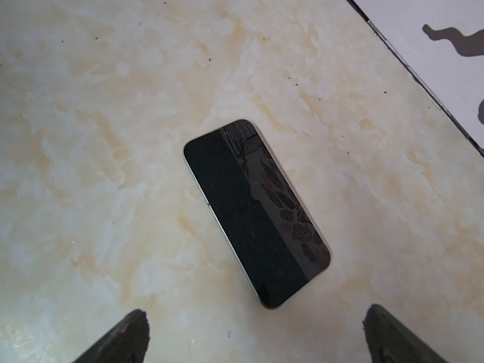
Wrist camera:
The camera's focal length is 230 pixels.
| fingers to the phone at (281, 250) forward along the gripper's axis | 8.2 cm |
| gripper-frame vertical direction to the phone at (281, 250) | down |
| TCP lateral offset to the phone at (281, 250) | 2.3 cm to the right |
